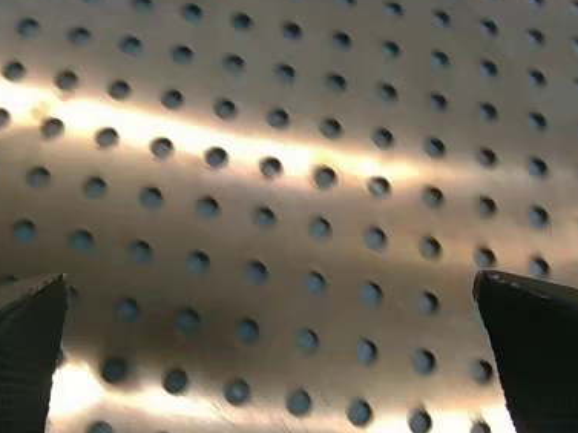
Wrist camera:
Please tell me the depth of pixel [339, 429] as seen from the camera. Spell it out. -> sixteen centimetres
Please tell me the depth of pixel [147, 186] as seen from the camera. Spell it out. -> seventeen centimetres
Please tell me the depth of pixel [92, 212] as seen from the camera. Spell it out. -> sixteen centimetres
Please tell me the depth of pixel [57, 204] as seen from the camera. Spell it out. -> sixteen centimetres
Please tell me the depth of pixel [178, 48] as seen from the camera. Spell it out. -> nineteen centimetres
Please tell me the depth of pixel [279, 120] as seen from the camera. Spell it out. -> nineteen centimetres
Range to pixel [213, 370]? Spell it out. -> sixteen centimetres
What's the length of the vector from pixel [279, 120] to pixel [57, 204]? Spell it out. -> seven centimetres
